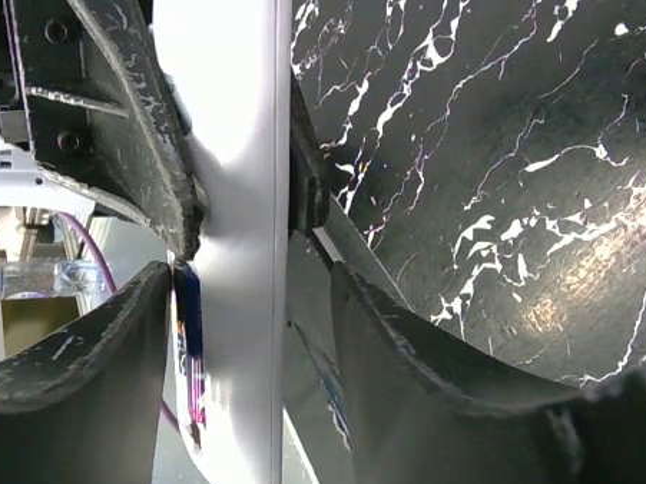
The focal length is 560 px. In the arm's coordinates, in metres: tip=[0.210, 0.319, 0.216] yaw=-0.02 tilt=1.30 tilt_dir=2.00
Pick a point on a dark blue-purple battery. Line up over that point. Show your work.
Dark blue-purple battery: at (191, 352)
Spot straight below the gripper: (628, 281)
Error right in the picture ~ 0.001 m
Error up in the picture ~ -0.019 m
Picture right, in the arm's axes = (cos(yaw), sin(yaw)) = (cos(-0.02), sin(-0.02)) = (1.000, -0.020)
Picture up, in the arm's axes = (-sin(yaw), cos(yaw)) = (0.020, 1.000)
Move = error right * picture right + error up * picture up = 0.001 * (1.000, -0.020) + (-0.019) * (0.020, 1.000) = (0.001, -0.019) m
Goal = tip + move = (0.210, 0.319) + (0.001, -0.019) = (0.211, 0.300) m
Length of the move = sqrt(0.001**2 + (-0.019)**2) = 0.019 m
Already lined up (within 0.02 m)? 0.019 < 0.02, so yes
